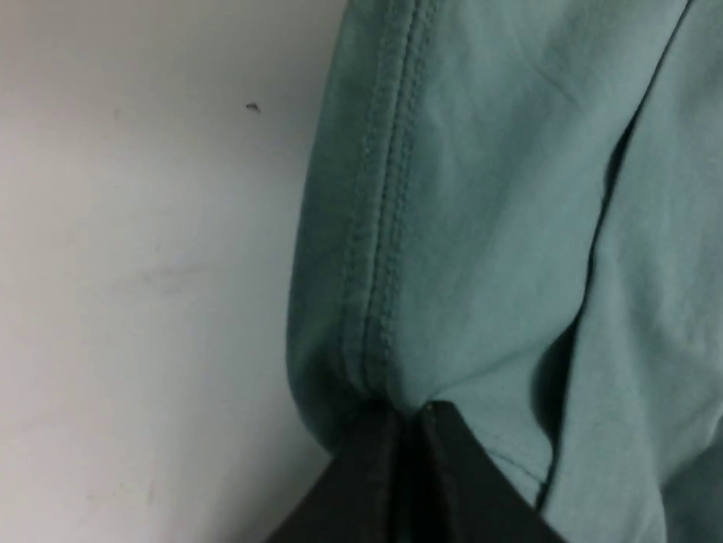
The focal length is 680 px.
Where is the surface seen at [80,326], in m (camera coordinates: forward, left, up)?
(0.172, 0.070, -0.014)

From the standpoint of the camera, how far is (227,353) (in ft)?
0.598

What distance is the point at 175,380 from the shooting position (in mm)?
179

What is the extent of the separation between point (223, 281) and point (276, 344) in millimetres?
22

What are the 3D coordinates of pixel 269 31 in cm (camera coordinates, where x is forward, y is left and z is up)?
(17.8, 2.3, 6.2)

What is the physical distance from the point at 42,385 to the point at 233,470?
0.173 feet

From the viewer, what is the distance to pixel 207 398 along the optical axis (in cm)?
18.2

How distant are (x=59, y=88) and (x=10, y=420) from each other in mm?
81

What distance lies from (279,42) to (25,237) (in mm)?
79

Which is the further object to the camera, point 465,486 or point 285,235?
point 285,235

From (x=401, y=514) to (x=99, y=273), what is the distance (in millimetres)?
110

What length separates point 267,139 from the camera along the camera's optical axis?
0.591ft

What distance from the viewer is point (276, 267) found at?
184 millimetres

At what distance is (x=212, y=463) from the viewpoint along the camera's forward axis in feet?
0.602

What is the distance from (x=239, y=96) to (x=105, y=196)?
0.042 metres

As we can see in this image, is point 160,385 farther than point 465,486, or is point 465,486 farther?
point 160,385

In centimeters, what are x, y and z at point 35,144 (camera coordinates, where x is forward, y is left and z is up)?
(16.6, 7.7, 3.0)

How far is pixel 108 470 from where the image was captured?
17.7 cm

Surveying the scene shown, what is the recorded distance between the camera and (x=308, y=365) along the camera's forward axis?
0.113m

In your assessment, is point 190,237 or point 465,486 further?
point 190,237

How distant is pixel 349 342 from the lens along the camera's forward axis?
0.359 feet
